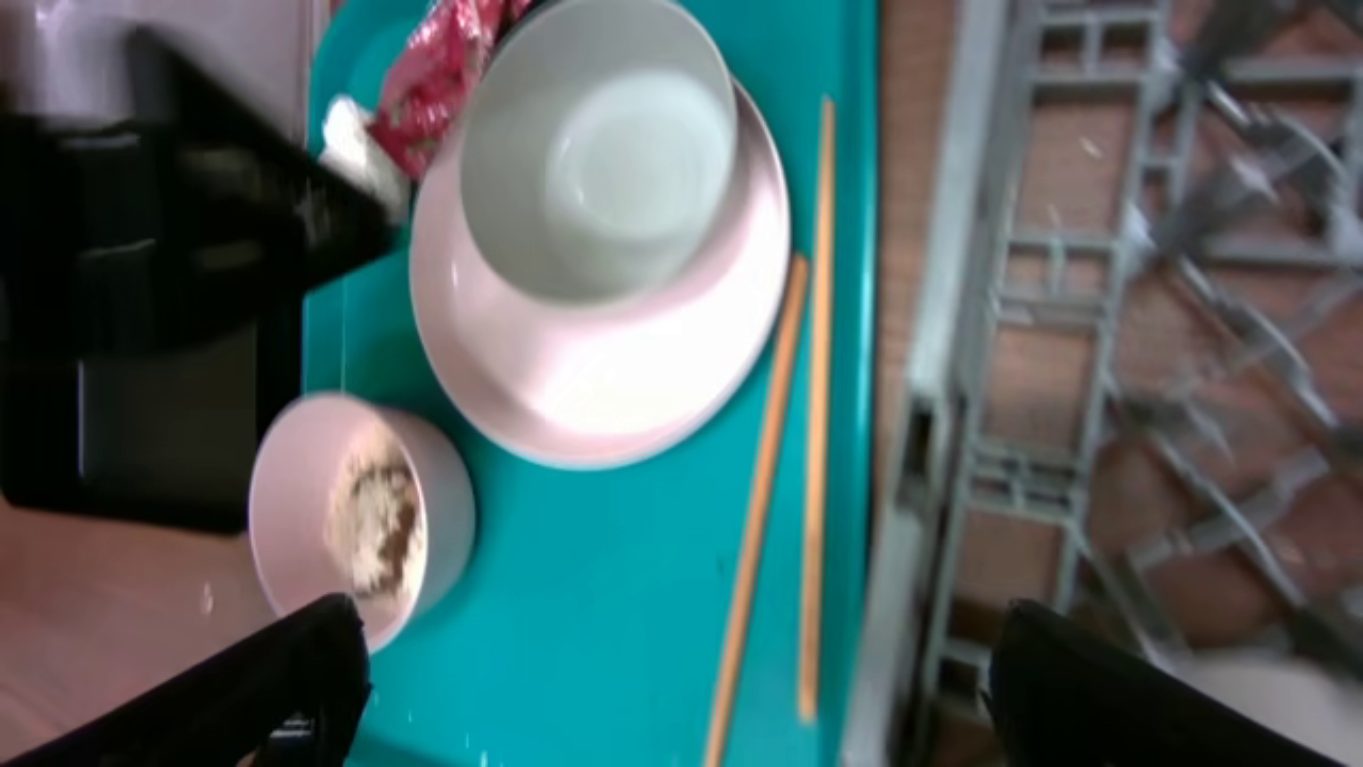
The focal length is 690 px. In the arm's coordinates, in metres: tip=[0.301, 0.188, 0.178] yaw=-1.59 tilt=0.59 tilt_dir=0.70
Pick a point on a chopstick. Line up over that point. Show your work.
Chopstick: pixel (793, 309)
Where the gripper would land: (869, 476)
Offset right in the picture ≈ -0.029 m
Offset up in the picture ≈ 0.063 m
Picture right, in the arm's axes = (cos(yaw), sin(yaw)) = (cos(-1.59), sin(-1.59)) = (-0.019, -1.000)
Picture up, in the arm's axes = (-sin(yaw), cos(yaw)) = (1.000, -0.019)
Move = offset right × picture right + offset up × picture up = -0.029 × (-0.019, -1.000) + 0.063 × (1.000, -0.019) = (0.064, 0.028) m
Target = tip + move = (0.301, 0.188) + (0.064, 0.028) = (0.365, 0.216) m
Distance to move = √(0.064² + 0.028²) = 0.070 m
Lined up to begin with (within 0.02 m)? 0.070 ≥ 0.02, so no
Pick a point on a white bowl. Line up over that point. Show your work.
White bowl: pixel (320, 427)
Where the gripper would land: (869, 476)
Offset right in the picture ≈ -0.260 m
Offset up in the picture ≈ 0.012 m
Picture right, in the arm's axes = (cos(yaw), sin(yaw)) = (cos(-1.59), sin(-1.59)) = (-0.019, -1.000)
Picture up, in the arm's axes = (-sin(yaw), cos(yaw)) = (1.000, -0.019)
Move = offset right × picture right + offset up × picture up = -0.260 × (-0.019, -1.000) + 0.012 × (1.000, -0.019) = (0.017, 0.260) m
Target = tip + move = (0.301, 0.188) + (0.017, 0.260) = (0.318, 0.448) m
Distance to move = √(0.017² + 0.260²) = 0.261 m
Lined up to begin with (within 0.02 m)? 0.261 ≥ 0.02, so no
